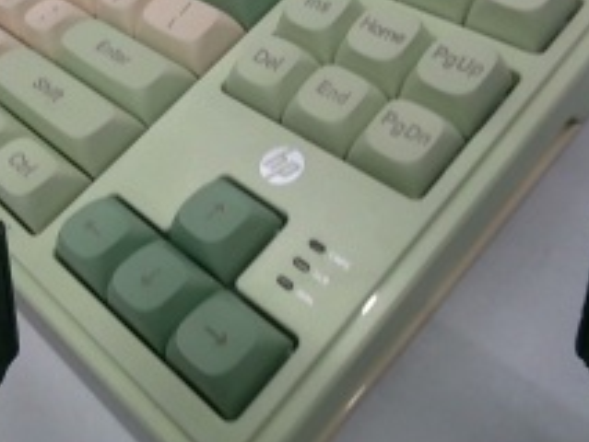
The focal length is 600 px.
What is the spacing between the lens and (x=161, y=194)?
134mm

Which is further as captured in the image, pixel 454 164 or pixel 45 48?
pixel 45 48

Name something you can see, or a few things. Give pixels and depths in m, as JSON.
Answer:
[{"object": "arrow keys", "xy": [181, 277], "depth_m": 0.117}]

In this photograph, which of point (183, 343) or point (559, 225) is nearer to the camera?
point (183, 343)

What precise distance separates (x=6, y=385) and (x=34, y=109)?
68mm

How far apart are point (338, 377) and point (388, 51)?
0.233ft

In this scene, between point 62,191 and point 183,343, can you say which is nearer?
point 183,343

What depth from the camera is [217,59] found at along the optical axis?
0.499 ft

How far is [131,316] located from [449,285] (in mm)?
69

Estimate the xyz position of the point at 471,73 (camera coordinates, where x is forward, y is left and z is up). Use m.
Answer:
(0.127, -0.036, 0.031)

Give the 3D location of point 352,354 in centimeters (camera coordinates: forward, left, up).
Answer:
(11.3, -1.0, -2.5)

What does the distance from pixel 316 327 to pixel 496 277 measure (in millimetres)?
49

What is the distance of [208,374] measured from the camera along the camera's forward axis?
10.6 centimetres

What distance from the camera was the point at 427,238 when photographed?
0.121 metres

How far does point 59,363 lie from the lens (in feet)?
0.457

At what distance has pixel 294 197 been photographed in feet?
0.423

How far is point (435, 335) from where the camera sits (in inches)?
5.29

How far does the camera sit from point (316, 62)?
143mm
